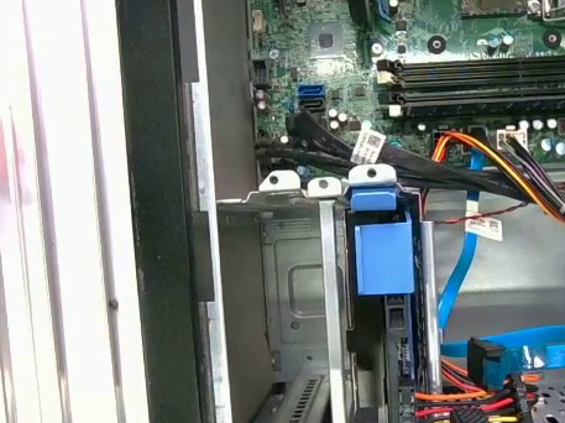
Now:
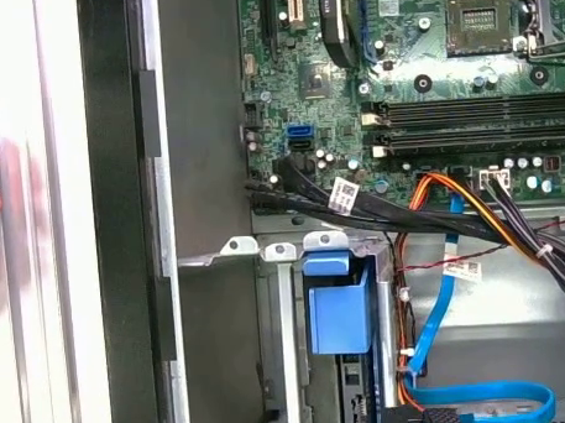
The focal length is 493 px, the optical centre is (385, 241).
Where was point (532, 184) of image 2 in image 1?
[546, 147]
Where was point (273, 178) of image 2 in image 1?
[284, 139]
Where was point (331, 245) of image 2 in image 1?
[378, 180]
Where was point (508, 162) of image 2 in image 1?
[524, 124]
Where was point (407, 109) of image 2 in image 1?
[422, 69]
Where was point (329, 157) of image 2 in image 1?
[342, 117]
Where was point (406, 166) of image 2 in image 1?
[421, 127]
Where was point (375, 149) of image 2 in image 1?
[391, 108]
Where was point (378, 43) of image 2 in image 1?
[393, 2]
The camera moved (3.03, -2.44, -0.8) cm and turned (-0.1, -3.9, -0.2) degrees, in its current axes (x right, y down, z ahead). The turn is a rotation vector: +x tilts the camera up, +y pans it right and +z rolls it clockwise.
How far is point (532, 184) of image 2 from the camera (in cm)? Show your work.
In image 1: (546, 147)
Lens distortion: small
Without the rotation = (546, 147) rotated by (0.1, 3.9, 0.2) degrees = (584, 144)
Parallax in x = 584 - 532 = 52 px
Pixels from centre = 584 - 385 = 199 px
Depth = (focal length * move right - pixels from centre * move ahead) / parallax = (493 * 3.03 - 199 * (-0.8)) / 52 = (1493.79 - (-159.2)) / 52 = 1652.99 / 52 = 31.8 cm
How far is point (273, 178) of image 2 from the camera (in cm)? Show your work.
In image 1: (284, 139)
Lens distortion: small
Without the rotation = (284, 139) rotated by (0.1, 3.9, 0.2) degrees = (319, 139)
Parallax in x = 319 - 273 = 46 px
Pixels from centre = 319 - 385 = -66 px
Depth = (focal length * move right - pixels from centre * move ahead) / parallax = (493 * 3.03 - (-66) * (-0.8)) / 46 = (1493.79 - 52.8) / 46 = 1440.99 / 46 = 31.3 cm
